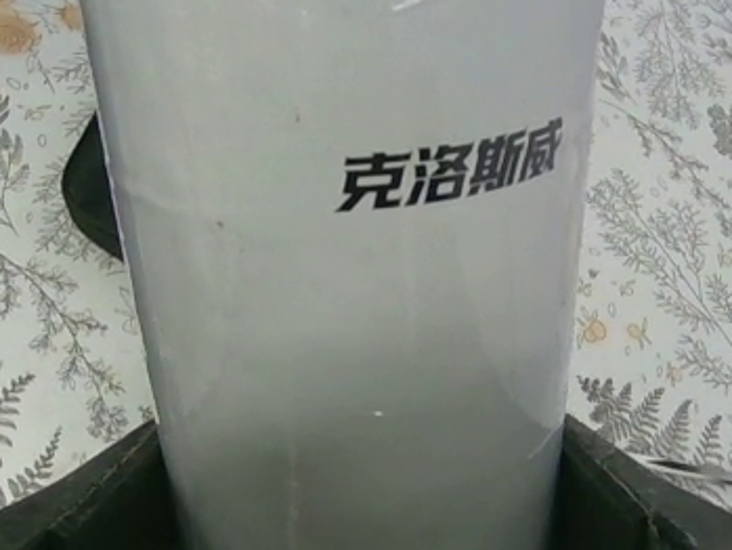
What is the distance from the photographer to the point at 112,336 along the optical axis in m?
0.391

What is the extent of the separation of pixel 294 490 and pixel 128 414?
0.297 m

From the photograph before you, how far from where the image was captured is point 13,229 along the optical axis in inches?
15.92

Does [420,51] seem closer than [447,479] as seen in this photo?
Yes

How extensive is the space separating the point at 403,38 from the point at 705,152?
0.543 metres

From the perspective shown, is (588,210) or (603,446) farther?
(588,210)

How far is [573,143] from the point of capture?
93 mm

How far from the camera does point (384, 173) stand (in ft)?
0.266

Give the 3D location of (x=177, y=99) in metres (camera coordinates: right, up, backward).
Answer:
(-0.018, 0.017, -0.081)

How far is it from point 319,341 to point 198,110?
0.088ft

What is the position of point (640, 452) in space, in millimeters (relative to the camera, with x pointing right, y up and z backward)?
(148, -96, -437)

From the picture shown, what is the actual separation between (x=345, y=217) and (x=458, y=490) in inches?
1.55

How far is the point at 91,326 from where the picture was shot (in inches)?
15.38

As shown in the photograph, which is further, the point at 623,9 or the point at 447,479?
the point at 623,9

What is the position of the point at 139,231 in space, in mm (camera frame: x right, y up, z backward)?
(-26, 5, -93)

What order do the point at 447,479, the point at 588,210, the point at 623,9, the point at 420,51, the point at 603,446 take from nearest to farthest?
the point at 420,51, the point at 447,479, the point at 603,446, the point at 588,210, the point at 623,9

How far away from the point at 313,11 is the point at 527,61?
0.073 ft

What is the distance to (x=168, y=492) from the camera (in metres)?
0.127

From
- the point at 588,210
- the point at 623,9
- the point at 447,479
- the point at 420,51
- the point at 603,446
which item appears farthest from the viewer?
the point at 623,9

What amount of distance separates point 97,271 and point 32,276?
3.0 cm

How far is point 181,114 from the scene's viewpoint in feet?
0.267

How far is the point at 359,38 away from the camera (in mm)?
76

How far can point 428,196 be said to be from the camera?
0.083 meters
